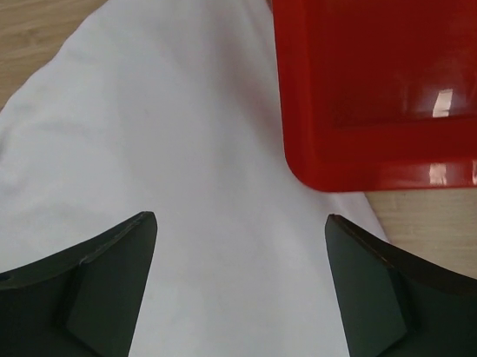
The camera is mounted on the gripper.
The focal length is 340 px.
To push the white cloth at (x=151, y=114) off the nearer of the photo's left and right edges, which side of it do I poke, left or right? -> Right.
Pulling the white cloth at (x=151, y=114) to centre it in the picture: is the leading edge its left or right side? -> Right.
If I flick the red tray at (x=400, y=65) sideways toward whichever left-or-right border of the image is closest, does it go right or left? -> Right.
